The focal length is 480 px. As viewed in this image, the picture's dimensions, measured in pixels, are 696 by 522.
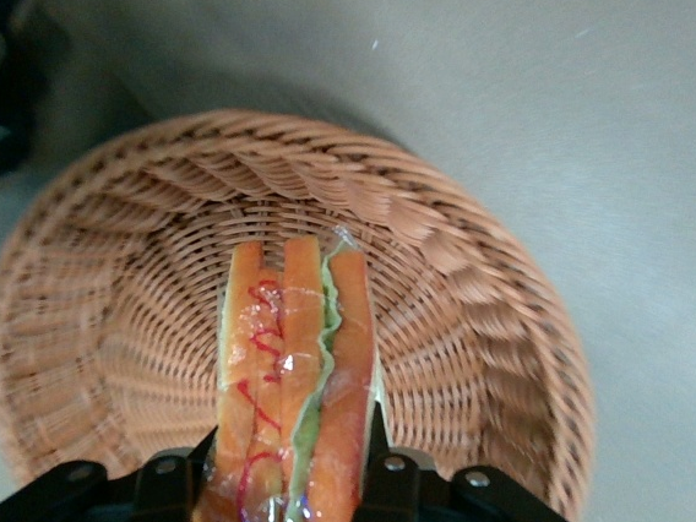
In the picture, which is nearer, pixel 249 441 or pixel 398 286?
pixel 249 441

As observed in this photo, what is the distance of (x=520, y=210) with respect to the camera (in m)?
0.229

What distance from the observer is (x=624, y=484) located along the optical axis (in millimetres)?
260

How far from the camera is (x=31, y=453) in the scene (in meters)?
0.253

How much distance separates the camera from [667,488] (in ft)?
0.842

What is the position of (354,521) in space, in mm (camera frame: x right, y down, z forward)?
(1, 49, 89)

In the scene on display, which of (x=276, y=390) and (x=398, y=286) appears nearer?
(x=276, y=390)

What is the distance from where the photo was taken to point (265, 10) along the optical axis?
22.2 cm

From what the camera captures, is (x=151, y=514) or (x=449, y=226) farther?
(x=449, y=226)

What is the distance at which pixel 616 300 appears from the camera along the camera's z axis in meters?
0.234

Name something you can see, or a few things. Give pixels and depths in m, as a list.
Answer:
- sandwich (297,390): 0.122 m
- basket (487,316): 0.214 m

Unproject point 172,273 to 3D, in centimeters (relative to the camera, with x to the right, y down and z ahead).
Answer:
(-9.4, 0.7, 25.3)

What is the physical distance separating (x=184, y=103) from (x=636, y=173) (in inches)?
8.59

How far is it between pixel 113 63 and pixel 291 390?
0.205m

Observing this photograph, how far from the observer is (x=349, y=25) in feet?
0.716

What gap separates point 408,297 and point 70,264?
0.168 metres

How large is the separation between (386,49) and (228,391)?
169 millimetres

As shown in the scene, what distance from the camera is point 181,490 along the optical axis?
9.9 cm
